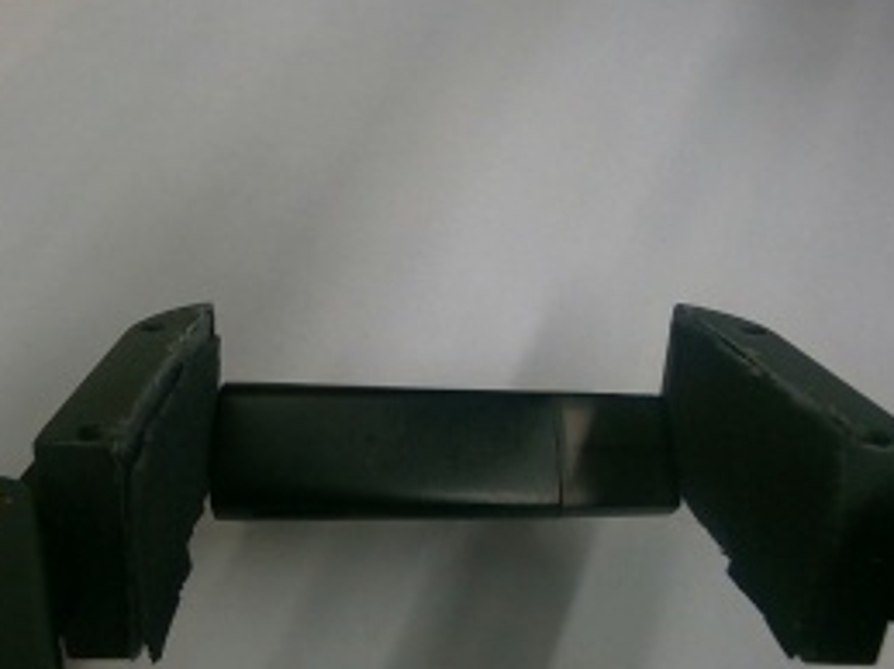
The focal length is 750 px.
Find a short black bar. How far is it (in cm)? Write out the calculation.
Pixel: (329, 453)
Edges: (215, 451), (667, 451)
Size in the image = 667 - 215 = 452 px
Real size: about 5.1 cm
Depth = focal length * real size / size in the image = 750 * 5.1 / 452 = 8.5 cm
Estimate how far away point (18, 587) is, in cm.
5.5
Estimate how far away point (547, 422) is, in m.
0.084
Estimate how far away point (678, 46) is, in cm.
16.8
